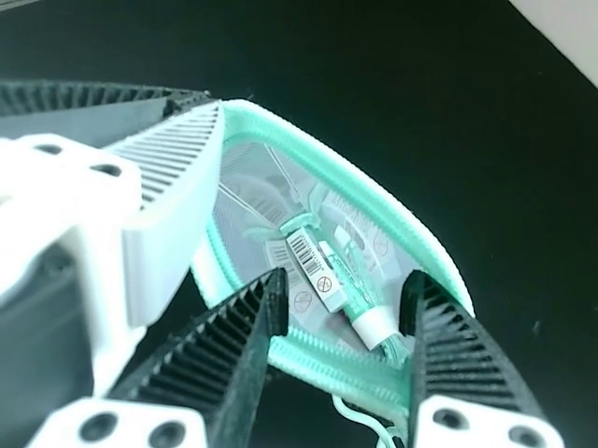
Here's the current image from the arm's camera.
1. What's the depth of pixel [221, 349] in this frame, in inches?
4.0
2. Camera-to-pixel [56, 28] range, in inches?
15.4
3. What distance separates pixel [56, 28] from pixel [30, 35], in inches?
0.9
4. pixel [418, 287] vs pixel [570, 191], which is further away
pixel [570, 191]
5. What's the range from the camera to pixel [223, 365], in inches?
3.9
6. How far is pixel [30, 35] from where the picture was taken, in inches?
15.1
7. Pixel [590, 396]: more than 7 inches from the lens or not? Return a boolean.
True
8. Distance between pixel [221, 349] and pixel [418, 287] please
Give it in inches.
2.2
